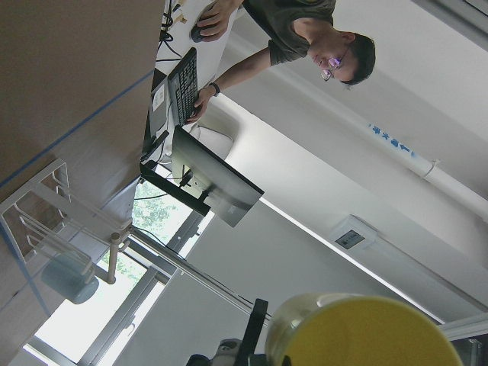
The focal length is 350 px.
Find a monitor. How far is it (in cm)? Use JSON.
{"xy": [202, 174], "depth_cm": 113.9}
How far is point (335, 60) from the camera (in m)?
1.425
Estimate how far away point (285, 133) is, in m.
2.370
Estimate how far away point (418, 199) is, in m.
2.419
